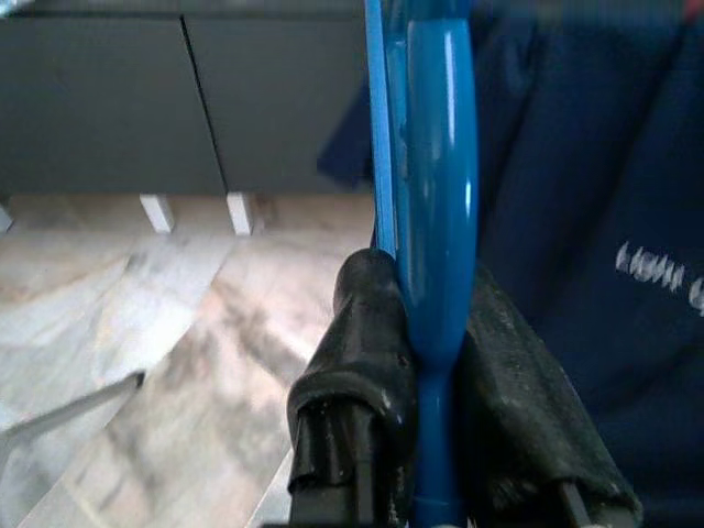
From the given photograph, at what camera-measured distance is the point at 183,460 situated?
74.6 centimetres

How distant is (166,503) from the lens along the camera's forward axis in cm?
70.5

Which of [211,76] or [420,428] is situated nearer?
[420,428]

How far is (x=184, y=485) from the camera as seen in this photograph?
721 millimetres

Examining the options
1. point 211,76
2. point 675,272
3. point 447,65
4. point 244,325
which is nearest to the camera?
point 447,65

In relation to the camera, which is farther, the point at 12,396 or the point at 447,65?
the point at 12,396

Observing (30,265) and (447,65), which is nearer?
(447,65)

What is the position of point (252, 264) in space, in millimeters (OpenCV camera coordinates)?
(-229, 10, 1020)

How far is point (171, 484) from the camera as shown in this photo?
0.722 m

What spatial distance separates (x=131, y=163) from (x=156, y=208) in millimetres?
199

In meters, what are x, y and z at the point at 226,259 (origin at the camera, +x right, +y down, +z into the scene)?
(-0.293, -0.002, 1.030)

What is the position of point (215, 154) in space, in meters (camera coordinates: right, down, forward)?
(-0.247, -0.190, 0.797)

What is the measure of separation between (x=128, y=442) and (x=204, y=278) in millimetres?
361

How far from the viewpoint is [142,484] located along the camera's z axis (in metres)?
0.723

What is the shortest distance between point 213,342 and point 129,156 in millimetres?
388

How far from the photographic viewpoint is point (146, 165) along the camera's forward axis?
81.8 centimetres

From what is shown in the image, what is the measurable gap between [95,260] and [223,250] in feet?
0.974

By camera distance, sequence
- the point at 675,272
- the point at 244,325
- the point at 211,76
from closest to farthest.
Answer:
the point at 675,272
the point at 211,76
the point at 244,325

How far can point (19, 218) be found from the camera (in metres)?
1.114

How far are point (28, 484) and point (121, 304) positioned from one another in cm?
35.4

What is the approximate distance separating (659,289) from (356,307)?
0.244 m

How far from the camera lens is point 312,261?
1.027 metres

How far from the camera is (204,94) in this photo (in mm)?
700
